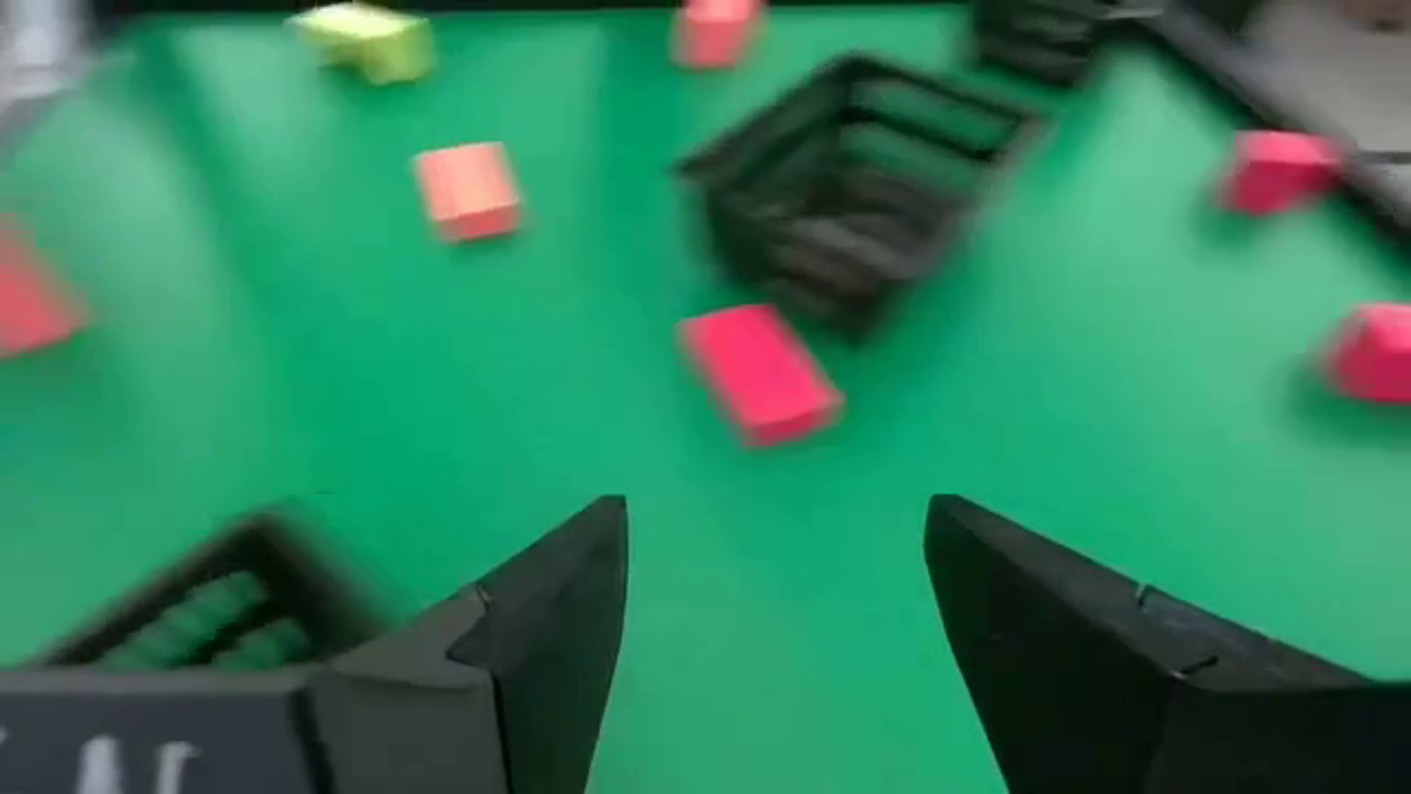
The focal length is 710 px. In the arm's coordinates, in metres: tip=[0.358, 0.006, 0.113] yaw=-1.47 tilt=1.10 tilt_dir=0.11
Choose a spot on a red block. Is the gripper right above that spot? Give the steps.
Red block: pixel (757, 369)
Where the gripper would land: (754, 752)
Error right in the image ≈ 0.005 m
Error up in the image ≈ 0.132 m
Image right, in the arm's axes = (cos(yaw), sin(yaw)) = (cos(-1.47), sin(-1.47)) = (0.101, -0.995)
Image up, in the arm's axes = (-sin(yaw), cos(yaw)) = (0.995, 0.101)
Move = error right * image right + error up * image up = 0.005 * (0.101, -0.995) + 0.132 * (0.995, 0.101) = (0.132, 0.008) m
Goal = tip + move = (0.358, 0.006) + (0.132, 0.008) = (0.490, 0.014) m
Distance to move = sqrt(0.132^2 + 0.008^2) = 0.132 m
Lined up (within 0.02 m)? 0.132 >= 0.02, so no
